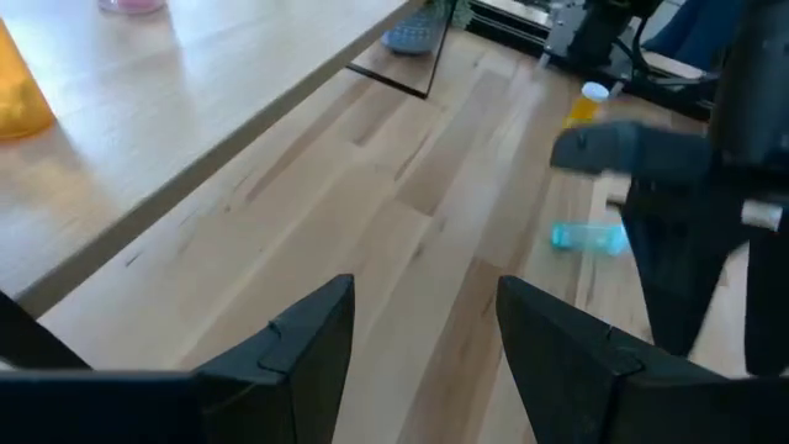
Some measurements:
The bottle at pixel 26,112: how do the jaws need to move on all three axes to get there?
5.3 inches left, 1.8 inches up and 1.6 inches forward in the hand's frame.
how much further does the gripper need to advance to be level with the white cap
About 13.6 inches along the axis.
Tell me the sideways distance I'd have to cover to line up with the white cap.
About 7.8 inches right.
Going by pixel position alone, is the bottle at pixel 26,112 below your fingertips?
No.
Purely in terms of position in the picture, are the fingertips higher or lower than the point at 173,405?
In the picture, the fingertips appear higher than the point at 173,405.
